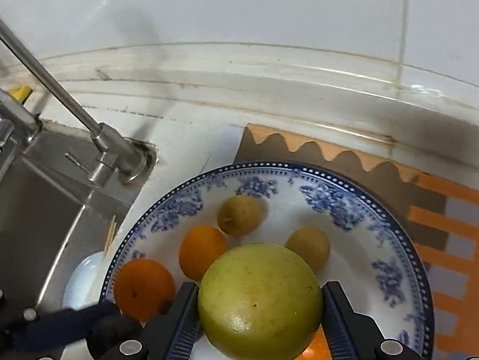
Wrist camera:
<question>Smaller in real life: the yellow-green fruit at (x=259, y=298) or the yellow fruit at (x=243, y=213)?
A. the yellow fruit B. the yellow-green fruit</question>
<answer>A</answer>
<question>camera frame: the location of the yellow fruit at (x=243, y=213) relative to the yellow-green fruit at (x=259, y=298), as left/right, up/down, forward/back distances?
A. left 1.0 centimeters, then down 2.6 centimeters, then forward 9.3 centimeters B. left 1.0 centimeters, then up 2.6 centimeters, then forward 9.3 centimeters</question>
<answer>B</answer>
